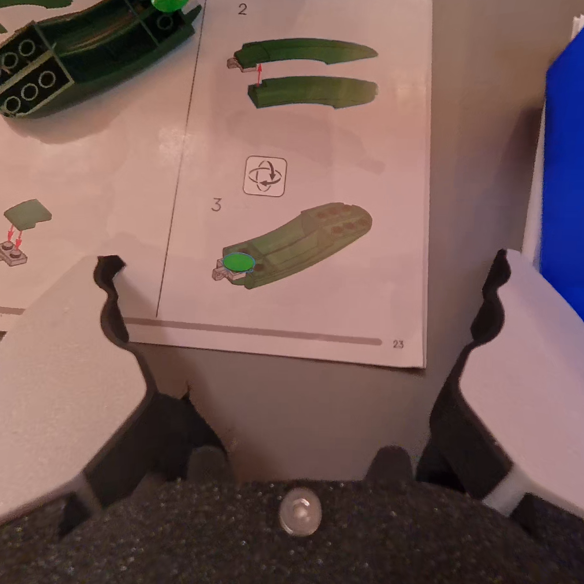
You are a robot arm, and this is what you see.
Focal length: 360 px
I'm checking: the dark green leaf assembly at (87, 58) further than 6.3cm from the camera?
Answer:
yes
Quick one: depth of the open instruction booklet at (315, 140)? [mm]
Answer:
around 137mm
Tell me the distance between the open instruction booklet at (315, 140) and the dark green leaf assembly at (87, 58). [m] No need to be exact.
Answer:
around 0.09m
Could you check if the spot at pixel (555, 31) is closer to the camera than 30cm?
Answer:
yes
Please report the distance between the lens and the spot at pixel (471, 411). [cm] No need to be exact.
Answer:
around 7cm
